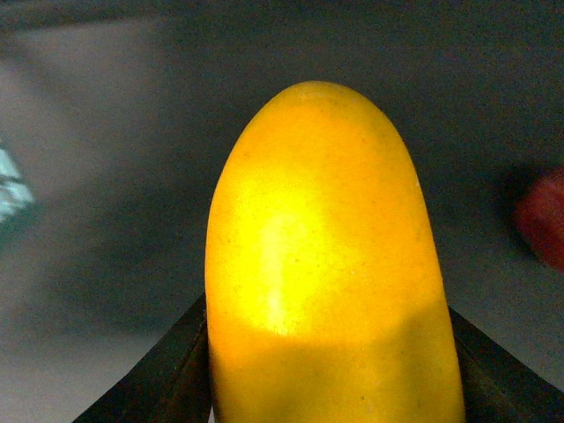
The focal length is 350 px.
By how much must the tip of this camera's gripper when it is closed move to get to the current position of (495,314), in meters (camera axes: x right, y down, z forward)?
(0.158, 0.054, 0.170)

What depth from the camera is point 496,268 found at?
278 mm

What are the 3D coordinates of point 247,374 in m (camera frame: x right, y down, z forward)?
(-0.007, 0.031, 0.068)

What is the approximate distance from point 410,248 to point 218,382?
0.048 m

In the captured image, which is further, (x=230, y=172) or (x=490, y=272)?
(x=490, y=272)

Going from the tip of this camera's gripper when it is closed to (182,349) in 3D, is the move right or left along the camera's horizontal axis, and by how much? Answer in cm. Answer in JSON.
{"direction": "left", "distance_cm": 2.7}

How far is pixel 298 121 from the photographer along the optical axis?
0.237 ft

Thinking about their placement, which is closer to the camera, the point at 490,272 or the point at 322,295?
the point at 322,295

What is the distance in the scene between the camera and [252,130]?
7.8 cm

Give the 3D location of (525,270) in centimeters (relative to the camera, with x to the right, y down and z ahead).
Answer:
(19.2, 4.4, 27.4)

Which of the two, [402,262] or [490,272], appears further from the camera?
[490,272]

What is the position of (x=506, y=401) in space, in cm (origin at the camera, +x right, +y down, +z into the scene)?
(4.0, 3.3, 6.2)

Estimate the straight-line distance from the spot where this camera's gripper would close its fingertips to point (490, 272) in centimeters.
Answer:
23.9

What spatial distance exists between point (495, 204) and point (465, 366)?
26.7 centimetres

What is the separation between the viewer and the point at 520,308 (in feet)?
0.879

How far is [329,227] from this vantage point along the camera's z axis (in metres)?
0.066

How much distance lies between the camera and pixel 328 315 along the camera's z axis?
0.065m

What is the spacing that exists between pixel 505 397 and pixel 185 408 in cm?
5.9

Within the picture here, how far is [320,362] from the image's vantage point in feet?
0.209

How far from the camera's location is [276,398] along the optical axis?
0.213 feet

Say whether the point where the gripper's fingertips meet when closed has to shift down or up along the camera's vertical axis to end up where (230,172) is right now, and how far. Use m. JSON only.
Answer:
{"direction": "up", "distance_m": 0.032}

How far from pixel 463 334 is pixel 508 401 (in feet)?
0.051

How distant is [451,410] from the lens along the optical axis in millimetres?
66
